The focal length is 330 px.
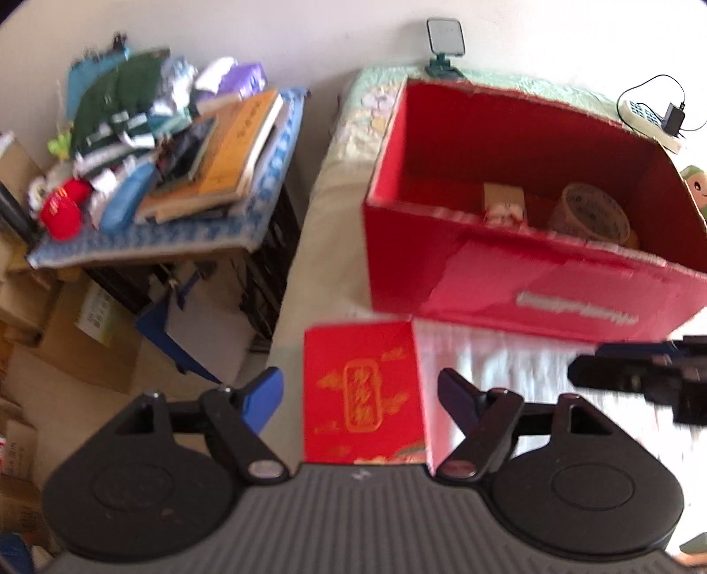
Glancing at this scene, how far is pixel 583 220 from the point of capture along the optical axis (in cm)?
30.5

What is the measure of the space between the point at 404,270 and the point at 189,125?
521 millimetres

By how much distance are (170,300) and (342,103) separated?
25.05 inches

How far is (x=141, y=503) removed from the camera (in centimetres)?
3.9

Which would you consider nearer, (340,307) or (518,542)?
(518,542)

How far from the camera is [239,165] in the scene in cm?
36.3

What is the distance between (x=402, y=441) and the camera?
0.612ft

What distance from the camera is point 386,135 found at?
0.680 feet

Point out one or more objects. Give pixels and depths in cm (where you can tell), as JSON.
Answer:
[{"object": "power strip", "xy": [649, 119]}, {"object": "small stand mirror", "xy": [444, 44]}, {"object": "side table", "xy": [176, 229], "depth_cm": 37.9}, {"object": "big open red cardboard box", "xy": [521, 286], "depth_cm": 19.9}, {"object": "green plush", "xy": [696, 185]}]

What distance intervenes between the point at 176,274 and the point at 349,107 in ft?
2.029

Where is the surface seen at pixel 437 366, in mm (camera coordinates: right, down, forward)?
(60, 59, 253)

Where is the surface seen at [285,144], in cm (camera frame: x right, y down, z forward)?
(-11.8, -22.8, 45.6)

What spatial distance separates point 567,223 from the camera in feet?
0.844

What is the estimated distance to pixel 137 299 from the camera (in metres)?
0.774

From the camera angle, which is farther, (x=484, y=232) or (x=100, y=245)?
(x=100, y=245)

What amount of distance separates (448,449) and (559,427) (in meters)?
0.170

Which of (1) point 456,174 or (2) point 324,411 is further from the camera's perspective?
(1) point 456,174

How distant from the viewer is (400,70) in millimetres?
543
